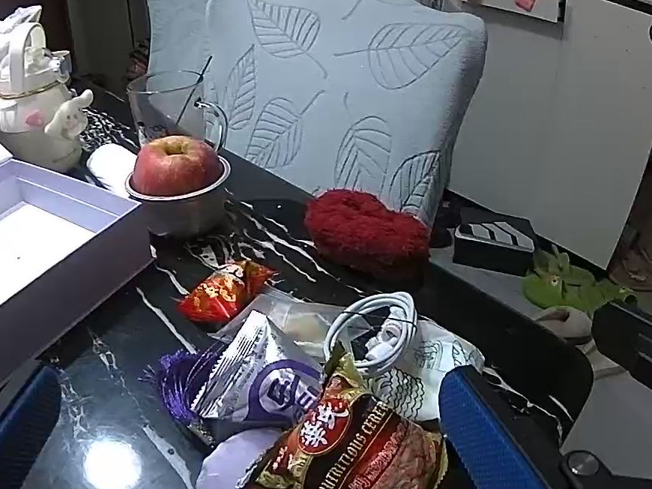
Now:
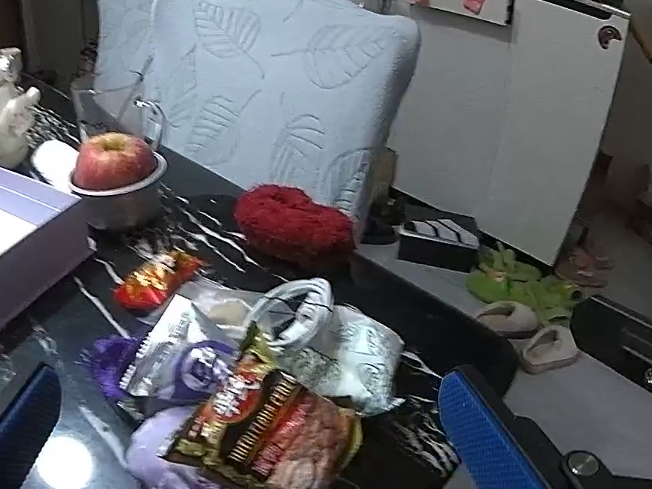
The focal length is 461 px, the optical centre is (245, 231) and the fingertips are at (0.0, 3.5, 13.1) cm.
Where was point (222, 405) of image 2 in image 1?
[309, 435]
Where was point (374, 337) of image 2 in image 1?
[458, 354]
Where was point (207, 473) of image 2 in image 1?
out of view
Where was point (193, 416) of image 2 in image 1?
[276, 446]
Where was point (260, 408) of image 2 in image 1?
[350, 438]
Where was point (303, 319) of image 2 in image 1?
[387, 337]
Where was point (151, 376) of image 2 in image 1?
[223, 398]
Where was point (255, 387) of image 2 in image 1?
[343, 414]
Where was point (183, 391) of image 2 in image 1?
[258, 414]
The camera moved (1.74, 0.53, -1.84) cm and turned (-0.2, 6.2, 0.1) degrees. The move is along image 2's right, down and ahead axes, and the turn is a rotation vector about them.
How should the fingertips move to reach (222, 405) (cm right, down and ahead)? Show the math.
In image 1: (309, 435)
Lens distortion: too large to triangulate
Depth by eye ≈ 19.2 cm
Right of the camera ≈ -1.0 cm
Down from the camera ≈ 7.6 cm
From the fingertips = (right, down, depth) − fingertips = (-1.0, 7.6, 19.2) − (0.0, 3.5, 13.1) = (-1.0, 4.1, 6.1) cm
Between the fingers? no
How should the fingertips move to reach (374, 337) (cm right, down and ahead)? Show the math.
In image 1: (458, 354)
Lens distortion: too large to triangulate
Depth by eye ≈ 26.4 cm
Right of the camera ≈ 7.8 cm
Down from the camera ≈ 6.3 cm
From the fingertips = (right, down, depth) − fingertips = (7.8, 6.3, 26.4) − (0.0, 3.5, 13.1) = (7.8, 2.8, 13.3) cm
Between the fingers? no
